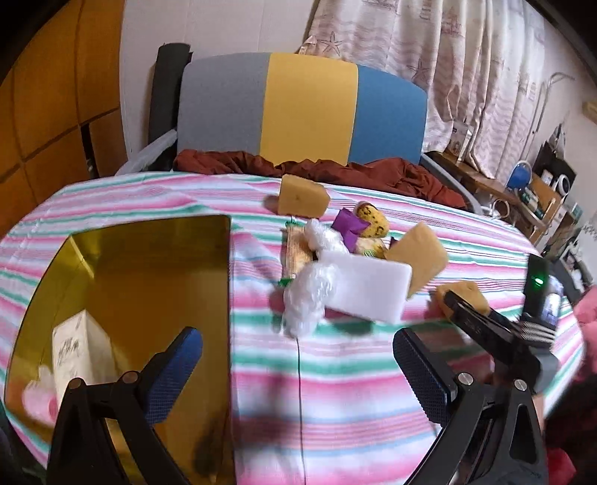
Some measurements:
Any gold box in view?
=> Yes.
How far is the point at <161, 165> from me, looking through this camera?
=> 30.1 in from the camera.
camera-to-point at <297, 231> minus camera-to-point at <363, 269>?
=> 3.8 in more distance.
